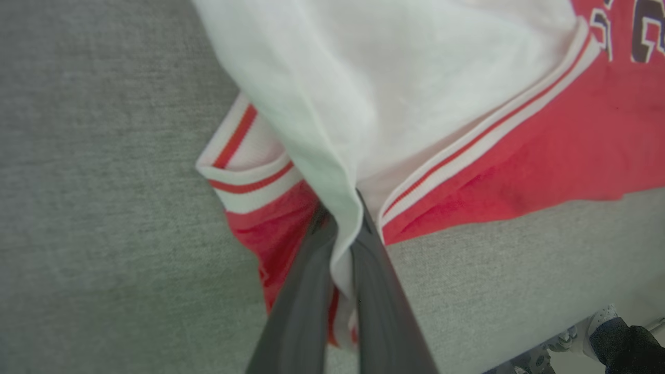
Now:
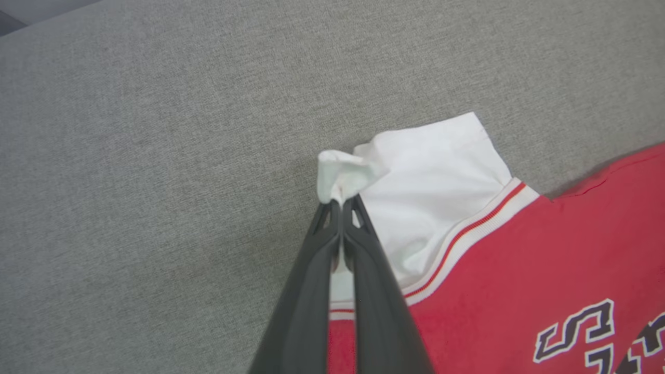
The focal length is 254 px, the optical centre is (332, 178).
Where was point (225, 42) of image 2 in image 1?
out of view
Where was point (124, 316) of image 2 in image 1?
out of view
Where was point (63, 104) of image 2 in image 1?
out of view
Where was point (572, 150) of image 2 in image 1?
out of view
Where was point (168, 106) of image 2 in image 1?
out of view
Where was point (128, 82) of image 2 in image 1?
out of view
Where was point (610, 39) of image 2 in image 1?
out of view
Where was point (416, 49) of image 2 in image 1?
out of view
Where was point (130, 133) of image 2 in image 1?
out of view
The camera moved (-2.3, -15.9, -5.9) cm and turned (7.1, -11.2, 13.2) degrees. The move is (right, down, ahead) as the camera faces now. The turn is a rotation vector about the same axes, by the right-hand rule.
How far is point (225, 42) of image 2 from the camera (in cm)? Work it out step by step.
Same point in image 1: out of view, so can't triangulate
Depth by eye ≈ 15.6 cm
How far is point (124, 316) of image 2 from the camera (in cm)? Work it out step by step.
Same point in image 1: out of view, so can't triangulate
Depth by eye ≈ 13.7 cm
